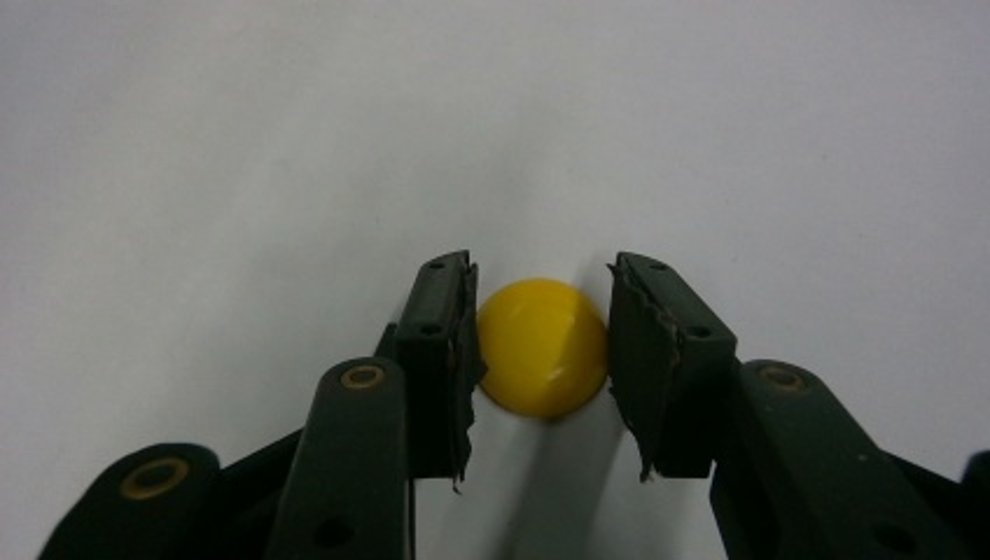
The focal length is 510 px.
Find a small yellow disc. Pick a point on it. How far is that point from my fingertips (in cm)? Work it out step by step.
Where the fingertips would meet: at (538, 314), depth ≈ 11.4 cm
Small yellow disc: at (540, 327), depth ≈ 10.5 cm
Forward = object depth - fingertip depth = 10.5 - 11.4 = -0.9 cm
Right of the fingertips ≈ 0.0 cm
Down from the fingertips ≈ 0.2 cm
Total distance = √(forward² + right² + down²) = √((-0.9)² + 0.0² + 0.2²) = 0.9 cm
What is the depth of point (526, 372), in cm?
10.2
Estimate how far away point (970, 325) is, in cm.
11.2
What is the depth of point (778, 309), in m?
0.114
